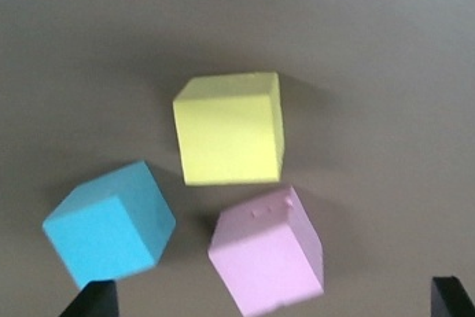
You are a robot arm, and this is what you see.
Input: Sweeping a vertical line from the image's left edge toward its right, would it reach the light blue block at (110, 229) before the yellow cube at (227, 115)?
(A) yes
(B) no
Output: (A) yes
Input: Numbering the items starting from the image's left edge, which gets number 1, the light blue block at (110, 229) or the pink cube at (267, 250)?
(A) the pink cube
(B) the light blue block
Output: (B) the light blue block
